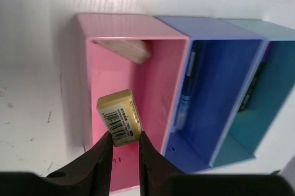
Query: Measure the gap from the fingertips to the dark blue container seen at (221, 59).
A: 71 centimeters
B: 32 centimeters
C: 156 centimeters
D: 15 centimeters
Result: D
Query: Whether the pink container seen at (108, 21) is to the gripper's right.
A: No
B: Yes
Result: A
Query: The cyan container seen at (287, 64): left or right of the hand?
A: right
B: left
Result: A
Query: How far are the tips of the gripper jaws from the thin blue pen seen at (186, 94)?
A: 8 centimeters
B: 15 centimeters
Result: B
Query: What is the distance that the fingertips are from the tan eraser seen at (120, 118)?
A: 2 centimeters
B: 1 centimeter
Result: A
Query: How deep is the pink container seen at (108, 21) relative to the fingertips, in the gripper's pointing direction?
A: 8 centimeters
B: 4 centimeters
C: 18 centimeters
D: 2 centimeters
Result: A
